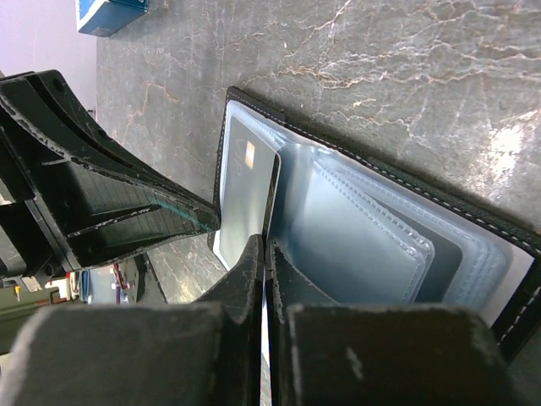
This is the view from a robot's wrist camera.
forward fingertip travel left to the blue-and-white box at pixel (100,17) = 27.2 centimeters.
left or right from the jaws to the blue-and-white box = Left.
